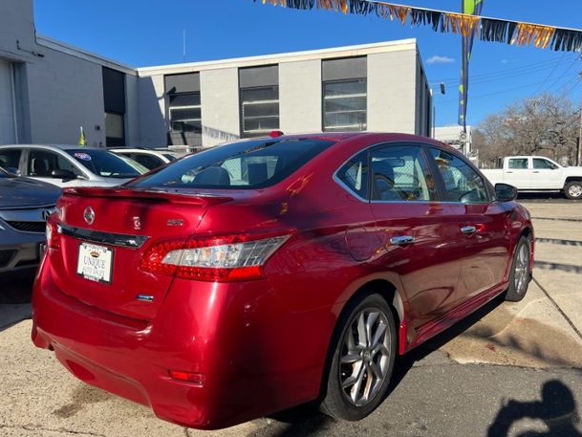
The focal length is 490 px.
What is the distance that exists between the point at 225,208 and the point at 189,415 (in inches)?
35.2

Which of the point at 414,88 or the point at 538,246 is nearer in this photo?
the point at 538,246

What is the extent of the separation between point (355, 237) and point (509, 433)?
4.48ft

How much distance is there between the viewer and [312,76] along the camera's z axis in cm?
2085

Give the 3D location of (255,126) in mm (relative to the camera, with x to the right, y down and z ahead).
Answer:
(-1605, -4157, 22110)

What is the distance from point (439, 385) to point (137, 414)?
1.89 meters

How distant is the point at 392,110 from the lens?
20066mm

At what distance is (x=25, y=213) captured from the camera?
456 centimetres

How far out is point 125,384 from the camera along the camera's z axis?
2250mm

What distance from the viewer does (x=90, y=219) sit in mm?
2479

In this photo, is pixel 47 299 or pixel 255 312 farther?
pixel 47 299

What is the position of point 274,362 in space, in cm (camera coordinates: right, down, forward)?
(-7, 64, 217)

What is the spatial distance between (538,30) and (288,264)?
10383 mm

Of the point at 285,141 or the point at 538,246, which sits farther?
the point at 538,246

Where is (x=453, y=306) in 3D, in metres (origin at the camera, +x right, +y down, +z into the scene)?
(1.19, 0.65, 3.58)

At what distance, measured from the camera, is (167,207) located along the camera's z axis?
7.20 feet

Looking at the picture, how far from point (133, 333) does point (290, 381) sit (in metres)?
0.74

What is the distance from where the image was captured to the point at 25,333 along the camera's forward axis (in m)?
4.02

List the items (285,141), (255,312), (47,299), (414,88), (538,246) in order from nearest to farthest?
(255,312), (47,299), (285,141), (538,246), (414,88)

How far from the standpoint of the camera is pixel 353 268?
2.48 m

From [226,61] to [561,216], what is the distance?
49.7 feet

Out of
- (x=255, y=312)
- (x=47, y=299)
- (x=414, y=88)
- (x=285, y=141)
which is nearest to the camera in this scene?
(x=255, y=312)

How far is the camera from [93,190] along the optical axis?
2574 mm
